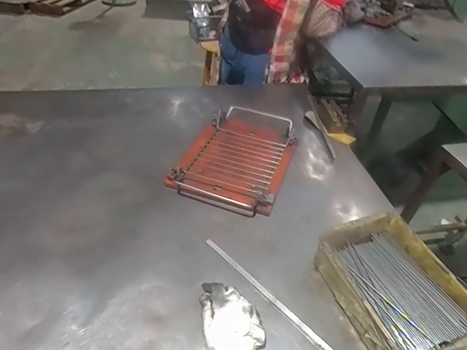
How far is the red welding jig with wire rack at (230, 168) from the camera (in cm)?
82.5
